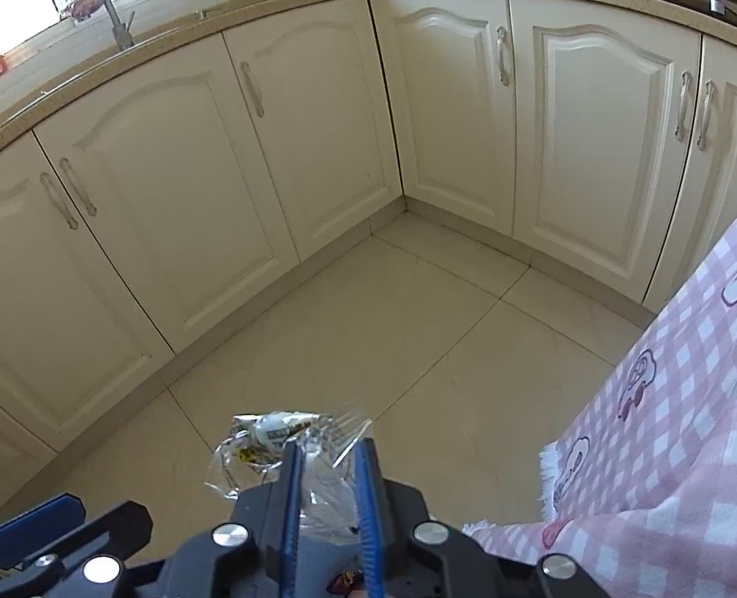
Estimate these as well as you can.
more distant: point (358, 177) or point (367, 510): point (358, 177)
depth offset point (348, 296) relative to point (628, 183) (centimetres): 40
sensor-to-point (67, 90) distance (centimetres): 54
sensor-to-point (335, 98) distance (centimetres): 100
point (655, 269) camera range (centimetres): 81
